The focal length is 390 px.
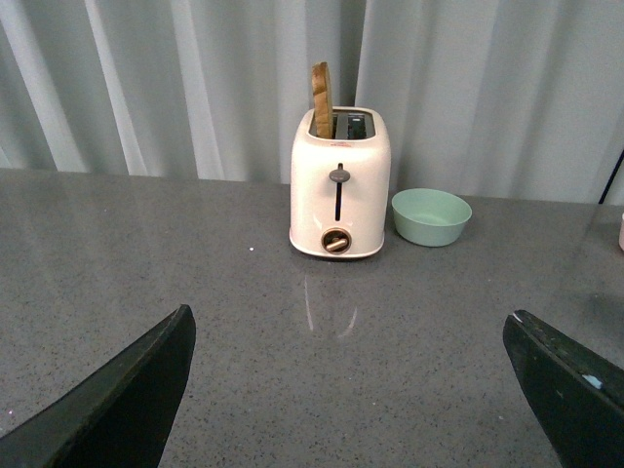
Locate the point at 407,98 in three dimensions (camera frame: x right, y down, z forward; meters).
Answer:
(0.165, -0.243, 0.669)

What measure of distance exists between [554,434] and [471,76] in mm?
640

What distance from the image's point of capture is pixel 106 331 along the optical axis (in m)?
0.429

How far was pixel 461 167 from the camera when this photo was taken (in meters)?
0.702

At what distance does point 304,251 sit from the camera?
53.4 centimetres

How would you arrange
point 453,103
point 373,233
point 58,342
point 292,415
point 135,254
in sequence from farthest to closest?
point 453,103, point 135,254, point 373,233, point 58,342, point 292,415

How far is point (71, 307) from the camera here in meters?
0.464

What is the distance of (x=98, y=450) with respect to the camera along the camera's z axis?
6.4 cm

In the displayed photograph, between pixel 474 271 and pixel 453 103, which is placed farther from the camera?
pixel 453 103

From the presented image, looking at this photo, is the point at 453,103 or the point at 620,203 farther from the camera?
the point at 620,203

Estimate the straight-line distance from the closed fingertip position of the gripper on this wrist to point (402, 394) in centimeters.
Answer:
29.8

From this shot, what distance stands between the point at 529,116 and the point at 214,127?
554 millimetres

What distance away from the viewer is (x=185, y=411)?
34.4 centimetres

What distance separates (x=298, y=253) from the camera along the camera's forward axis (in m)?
0.565

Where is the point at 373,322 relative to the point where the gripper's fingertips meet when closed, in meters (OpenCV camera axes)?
(0.062, 0.073, 0.343)

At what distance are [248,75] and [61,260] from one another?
1.405ft

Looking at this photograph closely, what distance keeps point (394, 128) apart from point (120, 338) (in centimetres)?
54.6

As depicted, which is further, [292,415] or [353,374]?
[353,374]

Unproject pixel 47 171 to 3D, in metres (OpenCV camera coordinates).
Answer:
(-0.577, -0.149, 0.841)

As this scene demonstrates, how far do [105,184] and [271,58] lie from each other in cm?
41.7

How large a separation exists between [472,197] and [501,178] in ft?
0.205

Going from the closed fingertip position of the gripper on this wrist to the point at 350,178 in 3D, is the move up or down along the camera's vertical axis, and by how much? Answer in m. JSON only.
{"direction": "up", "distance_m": 0.094}

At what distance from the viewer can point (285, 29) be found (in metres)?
0.615

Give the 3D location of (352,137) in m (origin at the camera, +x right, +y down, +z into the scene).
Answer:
(0.056, -0.138, 0.530)

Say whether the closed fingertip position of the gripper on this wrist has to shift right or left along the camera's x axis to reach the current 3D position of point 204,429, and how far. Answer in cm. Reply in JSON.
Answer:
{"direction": "left", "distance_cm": 10.1}

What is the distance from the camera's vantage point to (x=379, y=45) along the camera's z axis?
0.611 metres

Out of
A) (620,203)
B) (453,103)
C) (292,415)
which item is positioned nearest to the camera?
(292,415)
